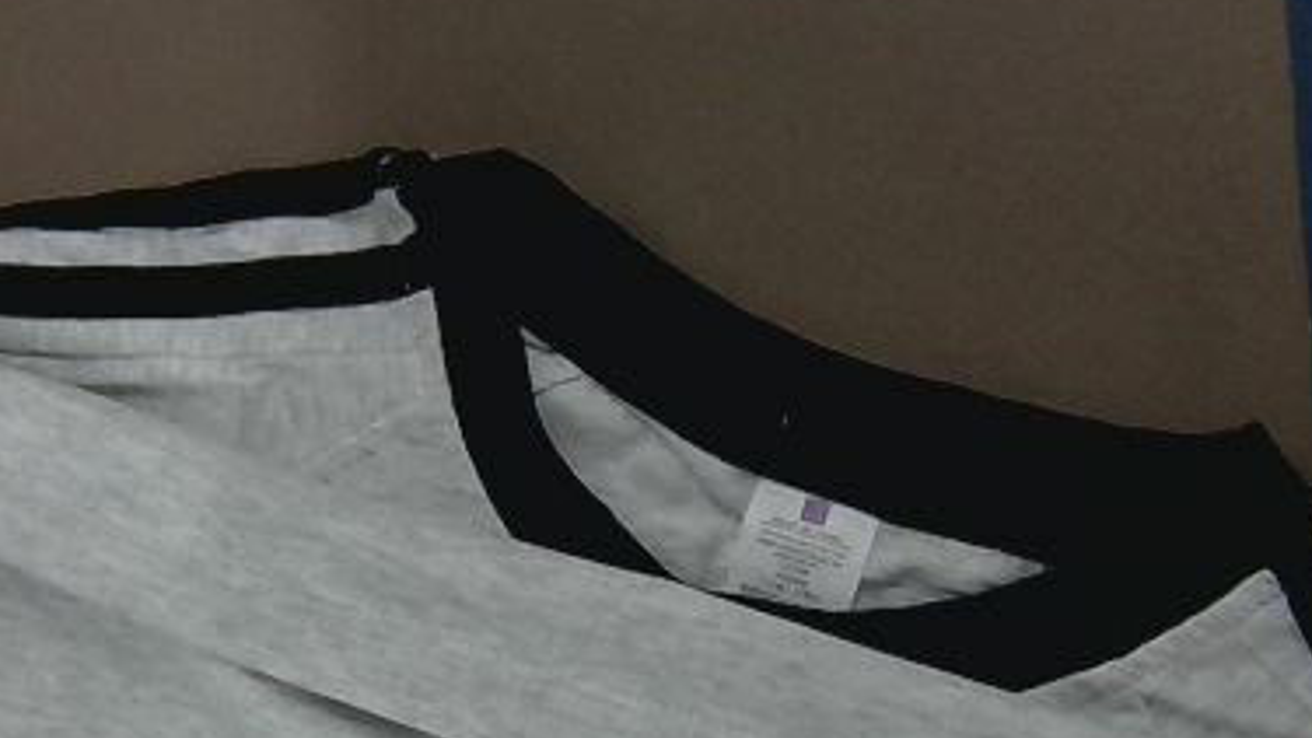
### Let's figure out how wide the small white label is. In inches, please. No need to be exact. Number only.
1

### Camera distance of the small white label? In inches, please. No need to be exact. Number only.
13

